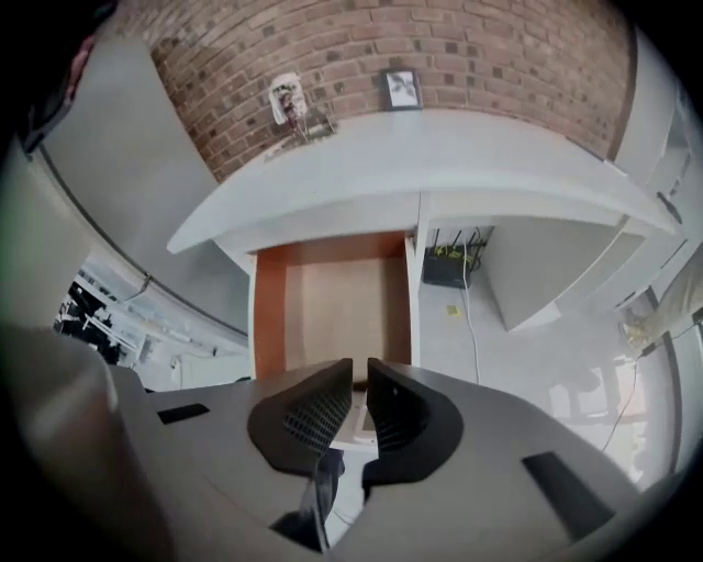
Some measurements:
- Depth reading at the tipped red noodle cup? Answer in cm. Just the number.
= Not in this picture
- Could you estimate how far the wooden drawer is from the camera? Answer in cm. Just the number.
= 30.1
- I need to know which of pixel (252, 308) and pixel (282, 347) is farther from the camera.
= pixel (282, 347)
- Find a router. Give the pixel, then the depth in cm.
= (444, 268), 80.8 cm
